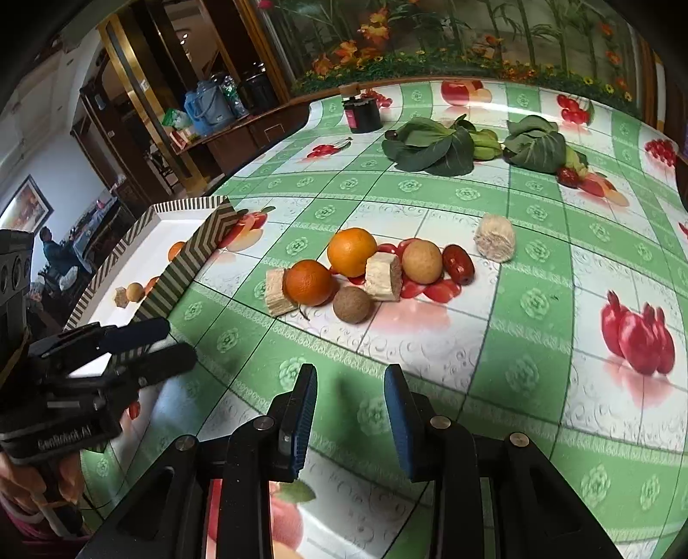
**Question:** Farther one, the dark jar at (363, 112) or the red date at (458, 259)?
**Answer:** The dark jar.

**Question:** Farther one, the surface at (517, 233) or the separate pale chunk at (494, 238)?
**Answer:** The surface at (517, 233).

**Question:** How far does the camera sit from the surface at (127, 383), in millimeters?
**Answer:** 91 mm.

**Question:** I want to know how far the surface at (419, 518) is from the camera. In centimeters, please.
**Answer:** 9.1 cm.

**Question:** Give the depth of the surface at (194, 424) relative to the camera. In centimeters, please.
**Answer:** 15.0 cm.

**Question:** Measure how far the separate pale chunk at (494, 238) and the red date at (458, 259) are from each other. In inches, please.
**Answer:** 1.2 in.

